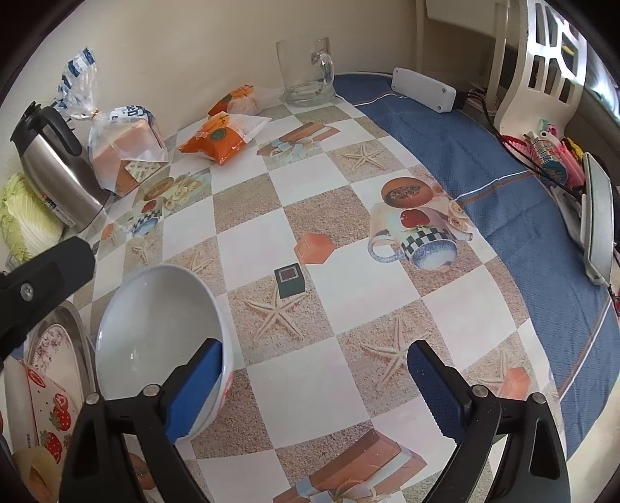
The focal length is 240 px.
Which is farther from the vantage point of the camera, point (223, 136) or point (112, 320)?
point (223, 136)

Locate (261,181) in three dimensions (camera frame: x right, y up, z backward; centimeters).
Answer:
(-5.5, 9.6, -23.1)

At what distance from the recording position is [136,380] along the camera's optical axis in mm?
125

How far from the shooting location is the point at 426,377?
0.268ft

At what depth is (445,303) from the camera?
0.497 feet

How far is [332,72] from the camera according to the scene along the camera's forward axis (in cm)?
23.2

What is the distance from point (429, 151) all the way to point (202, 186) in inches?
10.50

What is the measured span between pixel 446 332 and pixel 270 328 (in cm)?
12.4

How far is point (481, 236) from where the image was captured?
170 mm

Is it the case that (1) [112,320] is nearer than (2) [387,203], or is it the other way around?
(1) [112,320]

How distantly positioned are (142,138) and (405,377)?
0.41 meters

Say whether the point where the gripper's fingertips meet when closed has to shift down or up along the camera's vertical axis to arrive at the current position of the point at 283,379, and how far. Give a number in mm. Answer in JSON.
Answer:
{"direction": "down", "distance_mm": 34}

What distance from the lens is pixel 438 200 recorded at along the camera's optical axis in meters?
0.19

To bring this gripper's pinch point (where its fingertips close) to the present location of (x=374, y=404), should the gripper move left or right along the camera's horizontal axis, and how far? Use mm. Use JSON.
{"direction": "right", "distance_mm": 37}

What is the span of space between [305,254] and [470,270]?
0.436 ft

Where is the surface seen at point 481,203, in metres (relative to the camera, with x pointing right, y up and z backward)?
(0.165, 0.069, -0.185)

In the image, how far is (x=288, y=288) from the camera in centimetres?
17.4

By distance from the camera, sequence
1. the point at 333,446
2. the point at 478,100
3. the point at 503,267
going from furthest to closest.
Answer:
the point at 478,100 > the point at 503,267 > the point at 333,446

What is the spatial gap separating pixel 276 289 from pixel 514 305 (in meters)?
0.19

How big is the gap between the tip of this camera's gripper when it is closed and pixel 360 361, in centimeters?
3.9

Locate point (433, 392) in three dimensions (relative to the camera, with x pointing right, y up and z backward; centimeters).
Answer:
(4.5, -4.6, -7.4)

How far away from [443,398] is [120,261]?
1.055 ft

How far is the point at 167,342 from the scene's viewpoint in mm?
142

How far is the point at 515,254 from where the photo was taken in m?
0.16

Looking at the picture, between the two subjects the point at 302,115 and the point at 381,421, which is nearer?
the point at 381,421

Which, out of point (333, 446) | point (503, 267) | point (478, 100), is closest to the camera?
point (333, 446)

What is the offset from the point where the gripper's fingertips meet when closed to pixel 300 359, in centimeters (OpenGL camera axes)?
(-1.0, -2.1, -2.1)
